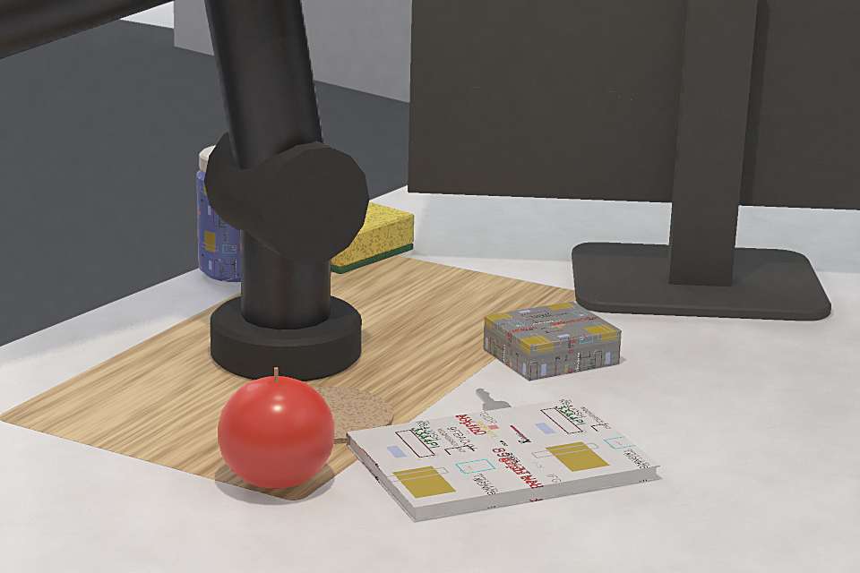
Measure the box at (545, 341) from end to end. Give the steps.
Real size: about 10.8 cm
Edge pixels: (486, 351), (620, 329)
Apparent size = sqrt((620 - 486)^2 + (351 - 329)^2) = 136 px
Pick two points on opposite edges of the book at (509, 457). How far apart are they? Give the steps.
Real size: about 18.2 cm
Edge pixels: (375, 478), (628, 439)
Apparent size = sqrt((628 - 375)^2 + (478 - 439)^2) = 256 px
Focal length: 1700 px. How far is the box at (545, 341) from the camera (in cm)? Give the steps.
Distance = focal length * real size / apparent size = 1700 * 10.8 / 136 = 135.0 cm
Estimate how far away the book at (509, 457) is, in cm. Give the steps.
Distance = focal length * real size / apparent size = 1700 * 18.2 / 256 = 120.9 cm
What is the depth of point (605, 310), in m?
1.455
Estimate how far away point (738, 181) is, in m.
1.467
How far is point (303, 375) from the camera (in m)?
1.291
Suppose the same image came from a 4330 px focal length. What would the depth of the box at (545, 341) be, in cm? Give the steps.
Distance = focal length * real size / apparent size = 4330 * 10.8 / 136 = 343.9 cm
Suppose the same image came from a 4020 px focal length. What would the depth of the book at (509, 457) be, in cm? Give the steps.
Distance = focal length * real size / apparent size = 4020 * 18.2 / 256 = 285.8 cm
